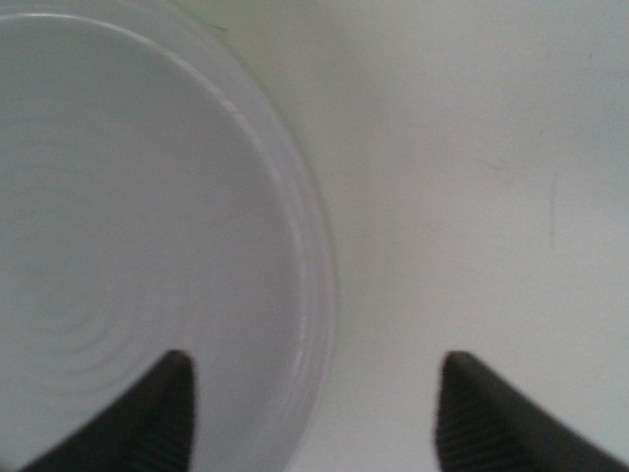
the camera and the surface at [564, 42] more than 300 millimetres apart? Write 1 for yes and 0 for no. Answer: 0
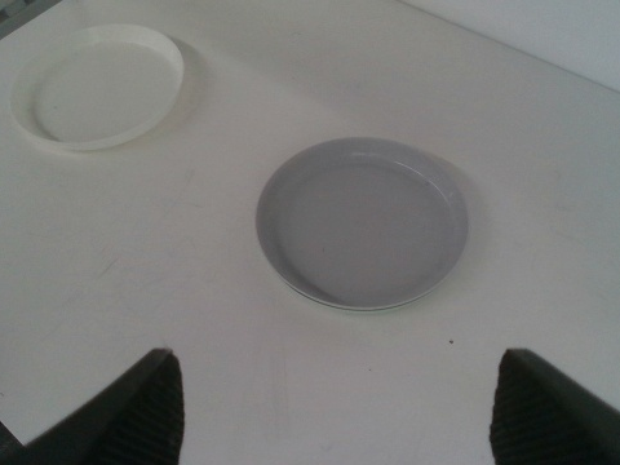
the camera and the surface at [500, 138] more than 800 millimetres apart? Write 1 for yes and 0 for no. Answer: 0
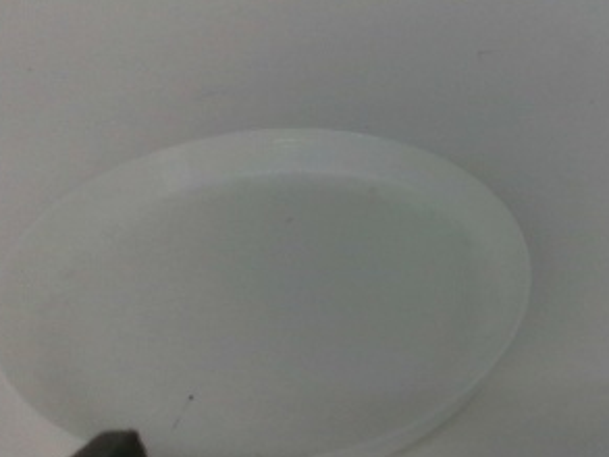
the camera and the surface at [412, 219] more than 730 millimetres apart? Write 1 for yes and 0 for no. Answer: 0
